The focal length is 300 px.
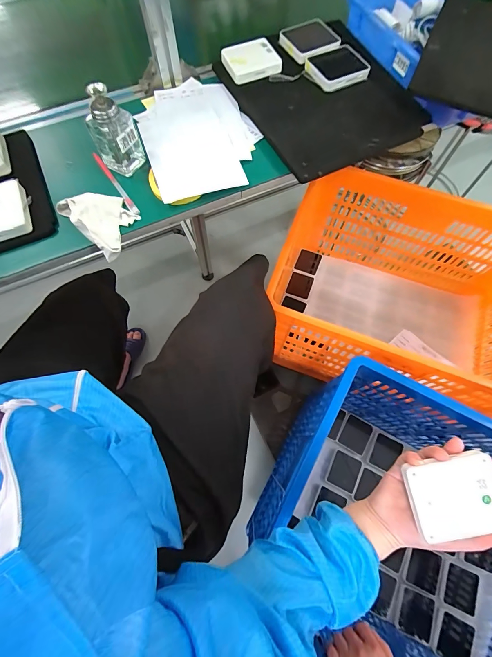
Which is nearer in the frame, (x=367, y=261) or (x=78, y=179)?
(x=78, y=179)

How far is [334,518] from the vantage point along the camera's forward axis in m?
0.36

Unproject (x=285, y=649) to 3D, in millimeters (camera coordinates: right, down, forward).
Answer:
(39, 311, 292)

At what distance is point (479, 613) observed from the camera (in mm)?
786

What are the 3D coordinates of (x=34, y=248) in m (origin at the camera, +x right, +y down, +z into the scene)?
(-0.319, -0.121, 0.455)

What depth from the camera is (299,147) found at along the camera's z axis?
53.0cm

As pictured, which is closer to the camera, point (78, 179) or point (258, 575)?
point (258, 575)

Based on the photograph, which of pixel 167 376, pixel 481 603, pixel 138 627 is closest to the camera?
pixel 138 627

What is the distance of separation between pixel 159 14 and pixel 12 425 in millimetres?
652

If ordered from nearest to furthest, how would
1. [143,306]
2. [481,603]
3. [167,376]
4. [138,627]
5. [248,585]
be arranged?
[138,627] < [248,585] < [167,376] < [481,603] < [143,306]

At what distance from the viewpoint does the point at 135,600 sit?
172 millimetres

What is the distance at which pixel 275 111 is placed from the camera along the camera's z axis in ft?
1.81

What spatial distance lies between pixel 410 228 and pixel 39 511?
100.2cm

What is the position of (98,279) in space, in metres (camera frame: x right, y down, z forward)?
(-0.372, -0.123, 0.758)

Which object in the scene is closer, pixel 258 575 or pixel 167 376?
pixel 258 575

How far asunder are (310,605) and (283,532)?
70 millimetres

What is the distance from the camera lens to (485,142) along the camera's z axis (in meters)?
1.47

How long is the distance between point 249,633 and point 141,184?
58.0 centimetres

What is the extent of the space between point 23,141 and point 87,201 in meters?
0.23

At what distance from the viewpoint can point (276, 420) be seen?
951 millimetres

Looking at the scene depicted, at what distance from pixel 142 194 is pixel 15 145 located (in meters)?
0.26

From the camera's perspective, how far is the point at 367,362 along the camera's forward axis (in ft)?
1.95

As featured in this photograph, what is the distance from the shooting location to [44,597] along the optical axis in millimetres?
150
